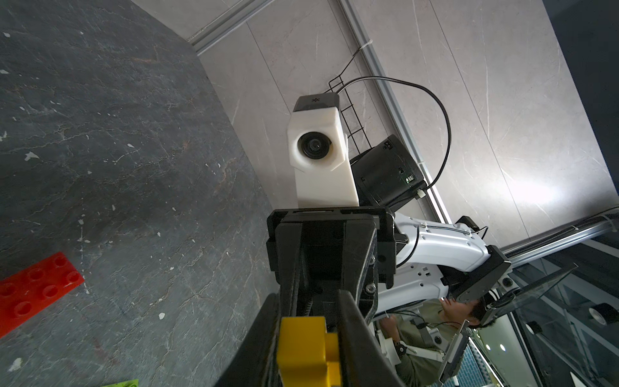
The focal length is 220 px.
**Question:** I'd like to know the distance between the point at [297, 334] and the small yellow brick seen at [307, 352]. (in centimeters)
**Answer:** 0.6 centimeters

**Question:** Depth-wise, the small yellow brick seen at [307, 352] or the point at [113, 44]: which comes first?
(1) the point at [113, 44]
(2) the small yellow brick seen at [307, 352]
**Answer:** 2

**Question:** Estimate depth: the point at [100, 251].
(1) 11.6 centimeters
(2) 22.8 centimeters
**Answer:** 2

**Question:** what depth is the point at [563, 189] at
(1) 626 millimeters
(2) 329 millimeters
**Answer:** 1

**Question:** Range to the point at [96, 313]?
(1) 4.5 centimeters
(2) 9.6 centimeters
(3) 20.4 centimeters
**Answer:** 3

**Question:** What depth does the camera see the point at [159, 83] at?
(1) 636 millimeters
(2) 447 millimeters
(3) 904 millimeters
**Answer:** 2

